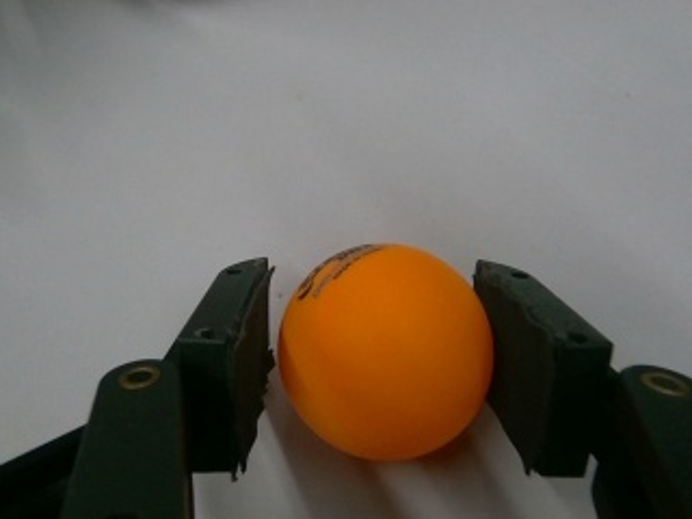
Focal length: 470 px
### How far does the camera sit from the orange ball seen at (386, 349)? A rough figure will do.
6 centimeters

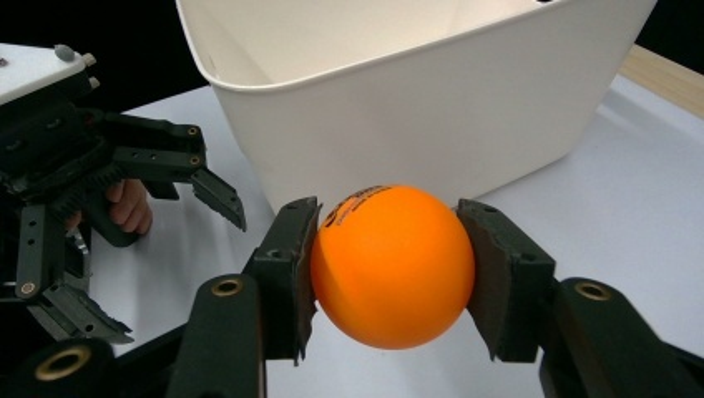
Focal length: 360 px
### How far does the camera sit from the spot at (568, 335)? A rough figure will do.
6 centimeters

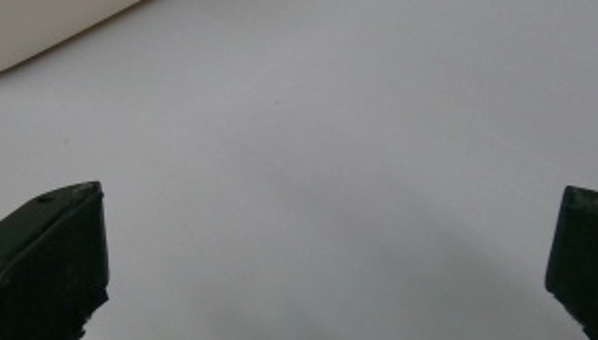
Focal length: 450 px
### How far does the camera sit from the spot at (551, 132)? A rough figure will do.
20 centimeters

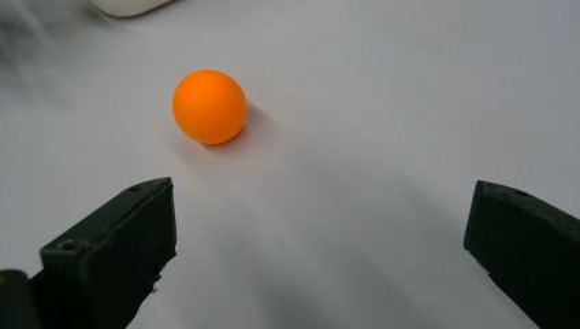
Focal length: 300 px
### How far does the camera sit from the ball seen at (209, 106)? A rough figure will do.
15 centimeters

